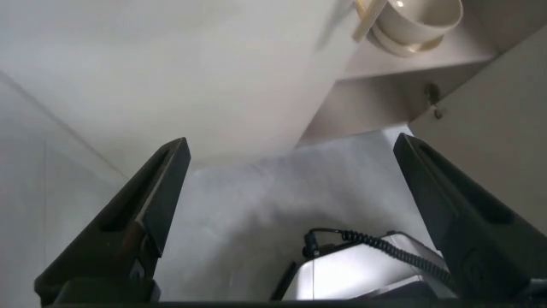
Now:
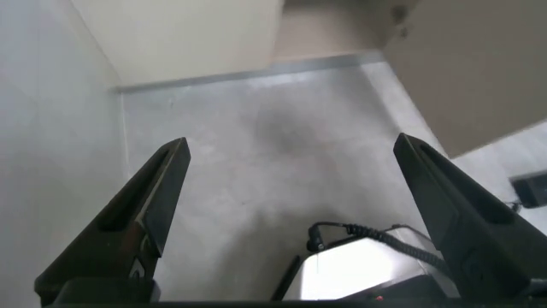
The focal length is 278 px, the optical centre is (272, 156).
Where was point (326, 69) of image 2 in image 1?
[350, 138]
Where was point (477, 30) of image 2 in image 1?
[537, 138]
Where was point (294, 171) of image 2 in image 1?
hidden
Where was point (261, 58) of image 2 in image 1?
[285, 147]
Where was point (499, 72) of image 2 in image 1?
out of view
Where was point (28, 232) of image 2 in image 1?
out of view
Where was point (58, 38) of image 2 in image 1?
[57, 190]
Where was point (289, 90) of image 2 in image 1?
[310, 165]
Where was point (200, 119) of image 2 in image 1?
[214, 207]
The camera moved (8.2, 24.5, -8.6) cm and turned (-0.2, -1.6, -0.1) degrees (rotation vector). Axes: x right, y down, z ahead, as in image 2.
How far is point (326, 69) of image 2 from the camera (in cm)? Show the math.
Same point in image 1: (350, 138)
Lens distortion: small
Corrected for the turn = (350, 138) rotated by (0.2, 1.6, 0.1) degrees = (358, 137)
Parallax in y = 137 − 69 = 68 px
Pixels from centre = 137 − 156 = -19 px
Depth = (focal length × move down − pixels from centre × move ahead) ÷ parallax = (278 × 24.5 − (-19) × (-8.6)) ÷ 68 = (6811 − 163.4) ÷ 68 = 6647.6 ÷ 68 = 97.8 cm
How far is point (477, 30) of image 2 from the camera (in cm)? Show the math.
Same point in image 1: (537, 138)
Lens distortion: too large to triangulate
Estimated depth ≈ 61.1 cm
